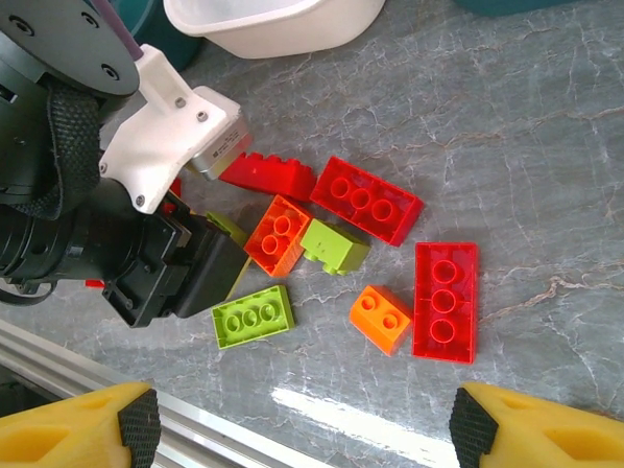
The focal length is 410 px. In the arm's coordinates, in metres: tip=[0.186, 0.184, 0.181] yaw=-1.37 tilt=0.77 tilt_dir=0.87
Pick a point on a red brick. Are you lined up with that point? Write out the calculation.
Red brick: at (445, 301)
Going straight down, the gripper lands at: (445, 341)
Error right in the image ≈ 0.001 m
Error up in the image ≈ 0.021 m
Image right, in the arm's axes = (cos(yaw), sin(yaw)) = (cos(-1.37), sin(-1.37)) = (0.199, -0.980)
Image up, in the arm's axes = (-sin(yaw), cos(yaw)) = (0.980, 0.199)
Move = error right × image right + error up × image up = 0.001 × (0.199, -0.980) + 0.021 × (0.980, 0.199) = (0.021, 0.003) m
New position = tip + move = (0.186, 0.184) + (0.021, 0.003) = (0.207, 0.187) m
Distance to move = √(0.021² + 0.003²) = 0.021 m
Lined up (within 0.02 m)? 0.021 ≥ 0.02, so no
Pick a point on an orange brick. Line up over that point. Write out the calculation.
Orange brick: at (380, 319)
Going straight down, the gripper lands at: (445, 341)
Error right in the image ≈ -0.032 m
Error up in the image ≈ 0.012 m
Image right, in the arm's axes = (cos(yaw), sin(yaw)) = (cos(-1.37), sin(-1.37)) = (0.199, -0.980)
Image up, in the arm's axes = (-sin(yaw), cos(yaw)) = (0.980, 0.199)
Move = error right × image right + error up × image up = -0.032 × (0.199, -0.980) + 0.012 × (0.980, 0.199) = (0.005, 0.034) m
New position = tip + move = (0.186, 0.184) + (0.005, 0.034) = (0.191, 0.218) m
Distance to move = √(0.005² + 0.034²) = 0.034 m
Lined up before the move (within 0.02 m)? 0.034 ≥ 0.02, so no
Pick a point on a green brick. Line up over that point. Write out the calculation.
Green brick: at (253, 317)
Going straight down, the gripper lands at: (445, 341)
Error right in the image ≈ -0.138 m
Error up in the image ≈ 0.011 m
Image right, in the arm's axes = (cos(yaw), sin(yaw)) = (cos(-1.37), sin(-1.37)) = (0.199, -0.980)
Image up, in the arm's axes = (-sin(yaw), cos(yaw)) = (0.980, 0.199)
Move = error right × image right + error up × image up = -0.138 × (0.199, -0.980) + 0.011 × (0.980, 0.199) = (-0.017, 0.137) m
New position = tip + move = (0.186, 0.184) + (-0.017, 0.137) = (0.169, 0.321) m
Distance to move = √((-0.017)² + 0.137²) = 0.138 m
Lined up before the move (within 0.02 m)? 0.138 ≥ 0.02, so no
